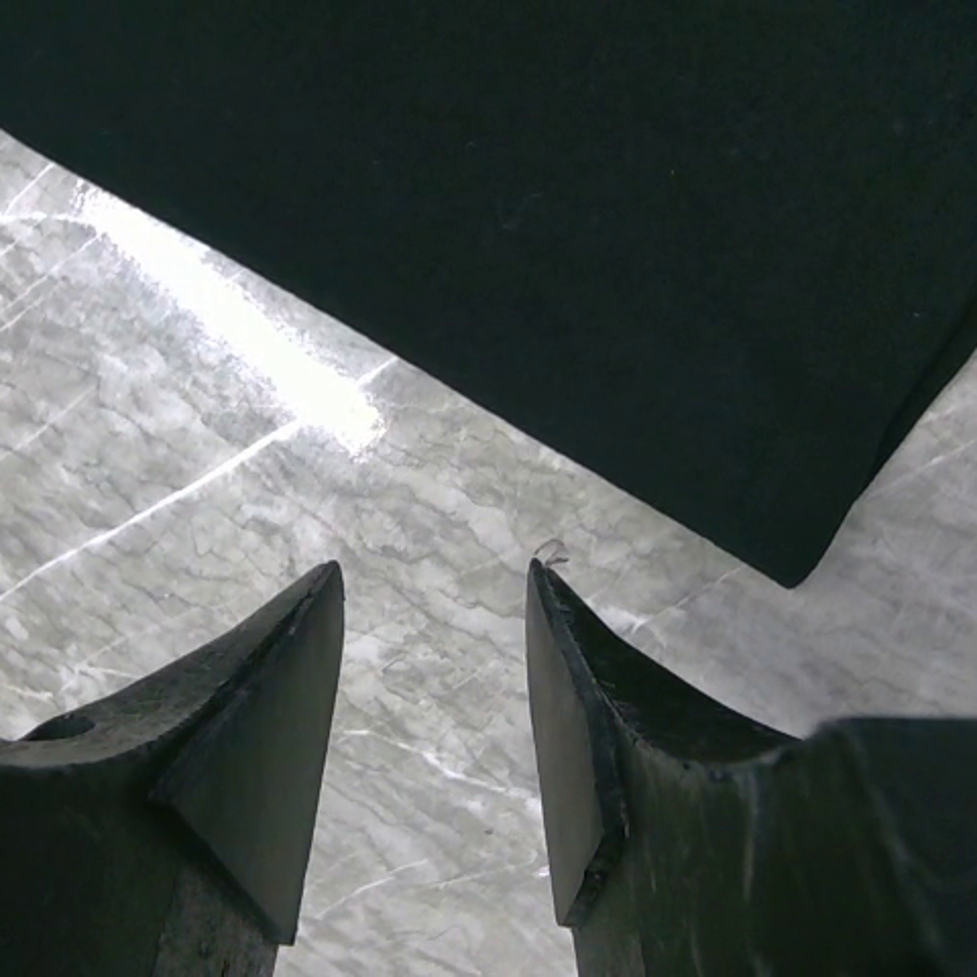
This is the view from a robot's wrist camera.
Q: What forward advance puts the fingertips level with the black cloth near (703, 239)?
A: 8.9 cm
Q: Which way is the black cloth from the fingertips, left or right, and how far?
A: Right 6.4 cm
